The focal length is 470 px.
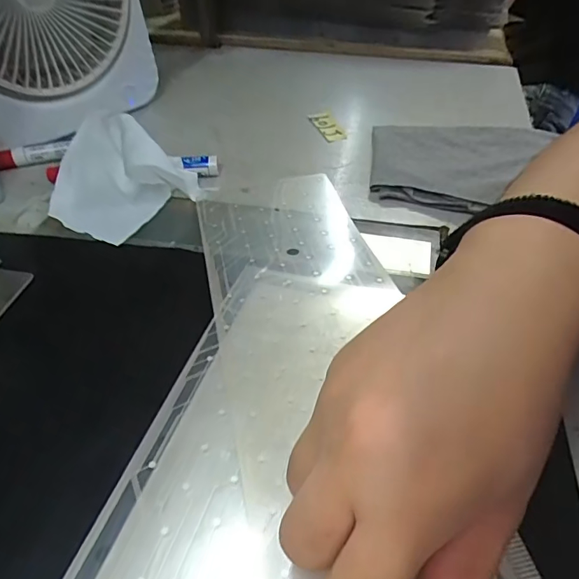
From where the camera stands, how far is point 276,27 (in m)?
0.66

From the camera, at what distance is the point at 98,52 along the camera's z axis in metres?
0.44

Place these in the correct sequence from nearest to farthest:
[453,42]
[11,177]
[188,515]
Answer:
1. [188,515]
2. [11,177]
3. [453,42]

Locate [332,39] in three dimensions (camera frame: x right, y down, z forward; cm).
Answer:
(6.0, -34.9, 66.1)

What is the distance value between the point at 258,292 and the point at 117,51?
31.1cm

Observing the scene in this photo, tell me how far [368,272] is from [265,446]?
0.452ft

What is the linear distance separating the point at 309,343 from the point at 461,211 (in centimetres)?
18.4

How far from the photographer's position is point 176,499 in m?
0.20

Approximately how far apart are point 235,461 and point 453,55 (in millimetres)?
612

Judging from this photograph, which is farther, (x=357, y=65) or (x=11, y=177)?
(x=357, y=65)

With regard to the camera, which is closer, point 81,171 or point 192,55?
point 81,171

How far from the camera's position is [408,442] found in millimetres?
139

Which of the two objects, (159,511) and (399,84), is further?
(399,84)

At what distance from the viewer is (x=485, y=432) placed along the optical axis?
0.14 meters

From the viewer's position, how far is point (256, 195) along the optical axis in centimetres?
38.6

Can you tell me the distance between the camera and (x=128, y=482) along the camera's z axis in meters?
0.21

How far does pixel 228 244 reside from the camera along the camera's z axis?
1.085 feet

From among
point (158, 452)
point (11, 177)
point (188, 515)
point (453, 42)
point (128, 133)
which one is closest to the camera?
point (188, 515)

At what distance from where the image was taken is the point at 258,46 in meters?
0.63

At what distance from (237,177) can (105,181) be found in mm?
107

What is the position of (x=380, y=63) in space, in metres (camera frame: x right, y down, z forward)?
(0.119, -0.294, 0.615)

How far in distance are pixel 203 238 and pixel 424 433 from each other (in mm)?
238

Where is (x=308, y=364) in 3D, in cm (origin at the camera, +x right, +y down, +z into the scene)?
(1.0, 3.9, 24.7)
